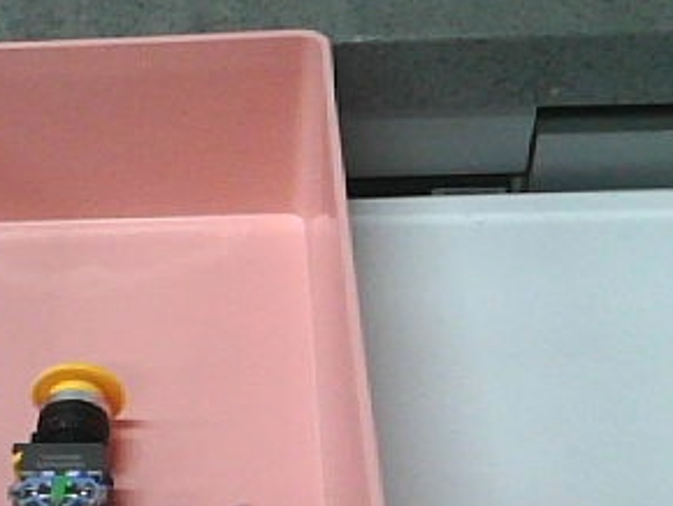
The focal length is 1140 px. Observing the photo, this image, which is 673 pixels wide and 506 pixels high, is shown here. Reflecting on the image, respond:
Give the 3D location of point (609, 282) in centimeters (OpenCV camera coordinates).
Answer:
(12.7, 1.4, 56.4)

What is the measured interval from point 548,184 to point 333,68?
140mm

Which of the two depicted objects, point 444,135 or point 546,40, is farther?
point 444,135

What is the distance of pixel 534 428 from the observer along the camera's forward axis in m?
0.49

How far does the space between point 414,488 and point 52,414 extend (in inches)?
5.82

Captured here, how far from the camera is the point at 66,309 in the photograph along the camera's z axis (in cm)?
53.4

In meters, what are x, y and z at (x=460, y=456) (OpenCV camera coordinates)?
(0.051, 0.084, 0.477)

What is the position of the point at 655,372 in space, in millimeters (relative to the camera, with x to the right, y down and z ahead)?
(137, 53, 519)

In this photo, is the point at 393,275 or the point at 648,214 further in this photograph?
the point at 648,214

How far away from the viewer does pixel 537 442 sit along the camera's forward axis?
0.48 metres

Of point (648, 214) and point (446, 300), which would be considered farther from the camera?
point (648, 214)

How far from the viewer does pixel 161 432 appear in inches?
18.77

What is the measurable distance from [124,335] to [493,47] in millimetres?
222

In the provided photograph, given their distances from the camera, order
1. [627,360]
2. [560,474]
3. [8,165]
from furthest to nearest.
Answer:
[8,165]
[627,360]
[560,474]

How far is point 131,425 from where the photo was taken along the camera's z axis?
1.572ft

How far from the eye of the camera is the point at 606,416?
0.50 metres

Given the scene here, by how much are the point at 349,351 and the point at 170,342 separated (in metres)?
0.16

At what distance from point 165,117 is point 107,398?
156 mm

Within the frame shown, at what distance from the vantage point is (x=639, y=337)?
0.54 metres

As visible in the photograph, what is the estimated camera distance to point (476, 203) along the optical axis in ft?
2.00

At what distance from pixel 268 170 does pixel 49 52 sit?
0.12 metres

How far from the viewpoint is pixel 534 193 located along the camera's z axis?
61.7cm

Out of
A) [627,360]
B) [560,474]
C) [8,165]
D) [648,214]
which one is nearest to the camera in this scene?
[560,474]
